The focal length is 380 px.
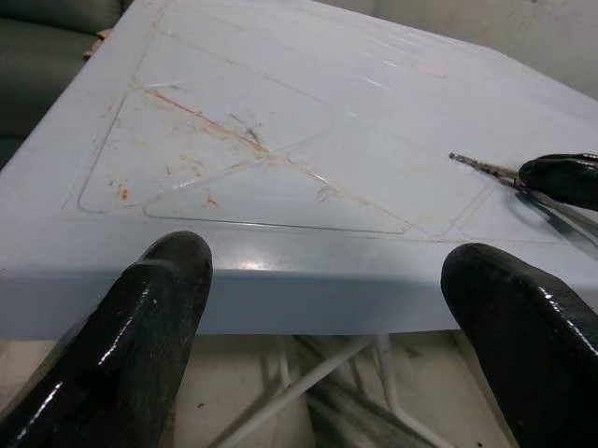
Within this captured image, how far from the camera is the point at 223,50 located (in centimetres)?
38.2

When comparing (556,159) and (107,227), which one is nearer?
(107,227)

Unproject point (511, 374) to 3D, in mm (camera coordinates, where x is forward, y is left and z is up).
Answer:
(76, -42, -30)

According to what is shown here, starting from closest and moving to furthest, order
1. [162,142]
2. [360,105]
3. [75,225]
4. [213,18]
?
[75,225] → [162,142] → [360,105] → [213,18]

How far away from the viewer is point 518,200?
0.897 feet

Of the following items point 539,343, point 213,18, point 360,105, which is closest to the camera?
point 539,343

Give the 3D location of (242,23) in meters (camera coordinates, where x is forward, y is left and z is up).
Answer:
(0.495, 0.079, 0.264)

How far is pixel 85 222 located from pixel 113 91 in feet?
0.448

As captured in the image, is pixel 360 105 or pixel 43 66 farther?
pixel 43 66

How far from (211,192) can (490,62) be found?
2.559 feet

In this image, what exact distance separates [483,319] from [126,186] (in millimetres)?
162

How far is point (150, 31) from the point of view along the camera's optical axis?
37.8 centimetres

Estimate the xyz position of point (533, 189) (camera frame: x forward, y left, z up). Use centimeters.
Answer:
(28.1, -17.2, 2.6)

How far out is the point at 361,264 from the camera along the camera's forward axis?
7.02 inches

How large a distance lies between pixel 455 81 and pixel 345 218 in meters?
0.424

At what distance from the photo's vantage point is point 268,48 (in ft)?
1.419

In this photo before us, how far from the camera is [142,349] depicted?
6.3 cm

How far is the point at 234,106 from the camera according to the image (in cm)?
28.1

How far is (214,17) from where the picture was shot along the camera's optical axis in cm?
48.7

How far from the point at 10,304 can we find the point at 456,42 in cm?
94.4

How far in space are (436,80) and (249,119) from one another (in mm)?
337

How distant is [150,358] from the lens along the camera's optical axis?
66 mm

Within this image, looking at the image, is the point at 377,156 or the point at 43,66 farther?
the point at 43,66
